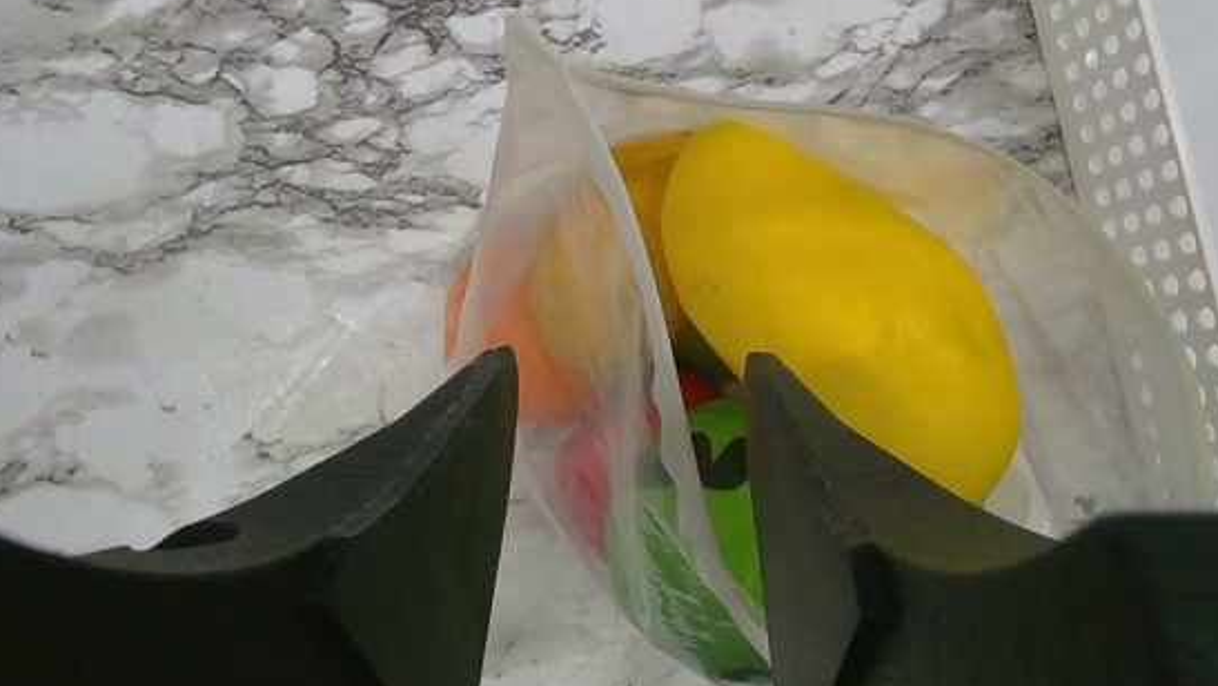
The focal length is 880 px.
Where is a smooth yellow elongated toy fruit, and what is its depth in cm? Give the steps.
Position in the image: (798, 266)
Edges: (663, 203), (1018, 399)
Apparent size = √((1018 - 663)² + (399 - 203)²) = 406 px
Real size ≈ 10.1 cm
Depth = focal length × real size / apparent size = 880 × 10.1 / 406 = 21.9 cm
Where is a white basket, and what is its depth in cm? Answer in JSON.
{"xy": [1203, 3], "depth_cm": 43.9}
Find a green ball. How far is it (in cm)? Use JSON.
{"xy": [664, 593], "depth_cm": 22.7}
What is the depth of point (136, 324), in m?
0.350
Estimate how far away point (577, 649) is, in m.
0.353
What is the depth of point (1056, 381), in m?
0.399
